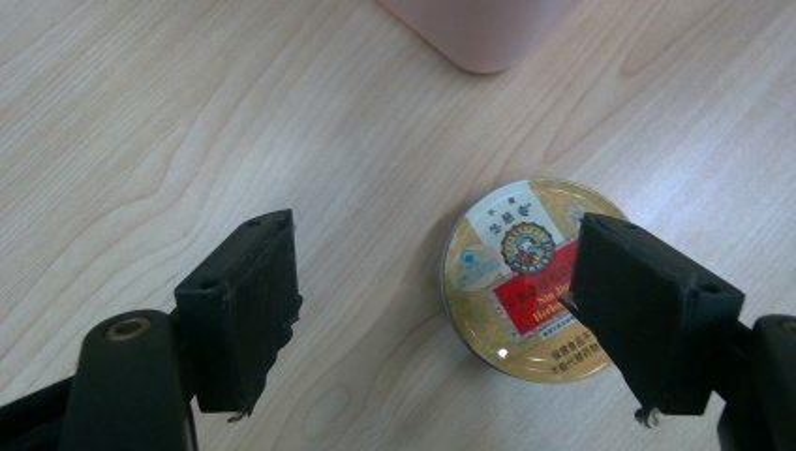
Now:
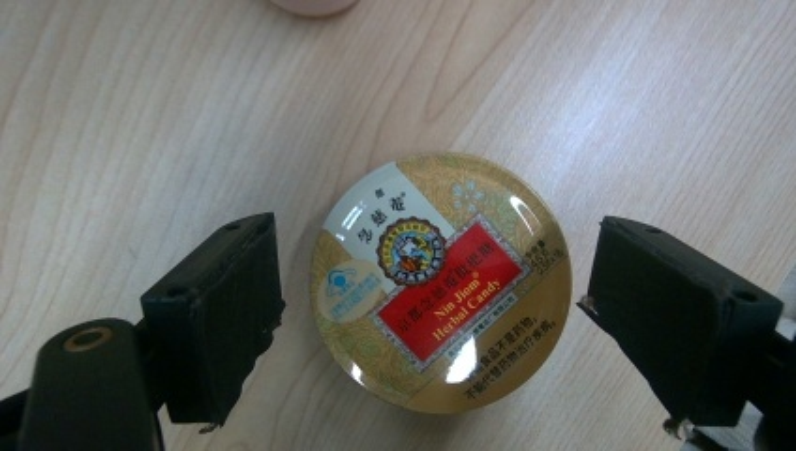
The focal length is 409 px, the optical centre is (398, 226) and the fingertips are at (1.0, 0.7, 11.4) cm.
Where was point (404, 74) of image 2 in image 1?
[533, 125]
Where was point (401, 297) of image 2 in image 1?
[514, 281]
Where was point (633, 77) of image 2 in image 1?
[715, 160]
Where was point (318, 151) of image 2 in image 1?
[457, 168]
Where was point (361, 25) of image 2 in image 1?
[507, 85]
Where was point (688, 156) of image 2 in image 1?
[757, 229]
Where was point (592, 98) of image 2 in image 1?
[679, 169]
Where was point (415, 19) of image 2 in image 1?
[548, 88]
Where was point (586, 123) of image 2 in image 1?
[672, 187]
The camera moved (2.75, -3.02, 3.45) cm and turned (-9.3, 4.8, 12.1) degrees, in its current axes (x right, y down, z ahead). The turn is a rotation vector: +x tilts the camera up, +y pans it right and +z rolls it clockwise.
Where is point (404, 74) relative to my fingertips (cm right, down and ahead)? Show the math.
Match in image 1: (533, 125)
Lens distortion: small
Corrected for the turn = (533, 125) rotated by (9.3, -4.8, -12.1) degrees = (471, 30)
Disparity in x = 471 − 404 = 67 px
Pixels from centre = 471 − 398 = 73 px
Depth = (focal length × move right − pixels from centre × move ahead) / disparity = (409 × 2.75 − 73 × 3.45) / 67 = (1124.75 − 251.85) / 67 = 872.9 / 67 = 13.0 cm
Right of the camera = (x − centre x) × depth / focal length = (404 − 398) × 13.0 / 409 = 0.2 cm
Down from the camera = (y − centre y) × depth / focal length = (74 − 226) × 13.0 / 409 = -4.8 cm
Offset = (right, down, depth) − fingertips = (0.2, -4.8, 13.0) − (1.0, 0.7, 11.4) = (-0.8, -5.5, 1.6) cm
Would closing now pinch that exact spot? no
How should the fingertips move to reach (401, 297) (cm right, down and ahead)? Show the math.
Match in image 1: (514, 281)
Lens distortion: small
Corrected for the turn = (514, 281) rotated by (9.3, -4.8, -12.1) degrees = (479, 193)
Disparity in y = 193 − 297 = -104 px
Pixels from centre = 193 − 226 = -33 px
Depth = (focal length × move down − pixels from centre × move ahead) / disparity = (409 × (-3.02) − (-33) × 3.45) / (-104) = (-1235.18 − (-113.85)) / (-104) = -1121.33 / (-104) = 10.8 cm
Right of the camera = (x − centre x) × depth / focal length = (401 − 398) × 10.8 / 409 = 0.1 cm
Down from the camera = (y − centre y) × depth / focal length = (297 − 226) × 10.8 / 409 = 1.9 cm
Offset = (right, down, depth) − fingertips = (0.1, 1.9, 10.8) − (1.0, 0.7, 11.4) = (-0.9, 1.2, -0.6) cm
Would closing now pinch that exact spot? yes
